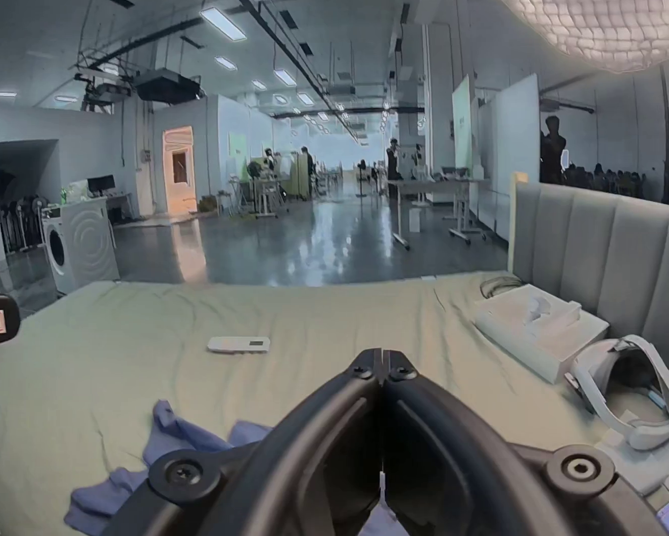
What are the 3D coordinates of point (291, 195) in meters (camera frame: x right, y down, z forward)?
(-1.065, -1.714, 6.755)

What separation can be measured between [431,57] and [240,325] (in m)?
6.279

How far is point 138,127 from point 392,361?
855.3 centimetres

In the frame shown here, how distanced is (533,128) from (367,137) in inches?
196.72

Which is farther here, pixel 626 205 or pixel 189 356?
pixel 189 356

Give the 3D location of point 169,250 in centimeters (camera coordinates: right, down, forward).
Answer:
(-244.2, -18.9, 385.3)

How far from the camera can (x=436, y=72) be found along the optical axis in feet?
15.520

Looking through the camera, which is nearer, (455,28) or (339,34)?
(455,28)

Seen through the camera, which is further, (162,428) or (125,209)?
(125,209)

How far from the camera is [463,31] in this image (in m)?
4.232

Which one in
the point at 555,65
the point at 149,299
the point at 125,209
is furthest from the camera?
the point at 125,209

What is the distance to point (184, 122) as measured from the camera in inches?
245.93

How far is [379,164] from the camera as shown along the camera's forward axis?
642.0cm

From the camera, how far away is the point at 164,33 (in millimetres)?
3448

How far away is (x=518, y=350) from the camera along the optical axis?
1.716ft

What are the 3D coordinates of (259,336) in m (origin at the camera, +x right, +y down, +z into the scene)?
(-0.203, 0.183, 0.753)

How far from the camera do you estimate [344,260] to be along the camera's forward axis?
294.2 centimetres

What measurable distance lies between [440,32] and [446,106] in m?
1.733

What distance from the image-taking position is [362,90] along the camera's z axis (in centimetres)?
644.2

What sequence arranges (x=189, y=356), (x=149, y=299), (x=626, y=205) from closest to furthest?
(x=626, y=205), (x=189, y=356), (x=149, y=299)

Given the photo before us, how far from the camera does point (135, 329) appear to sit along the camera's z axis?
0.775 meters

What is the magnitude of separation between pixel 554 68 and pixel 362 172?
5.357 m

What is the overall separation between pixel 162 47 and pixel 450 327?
8142mm
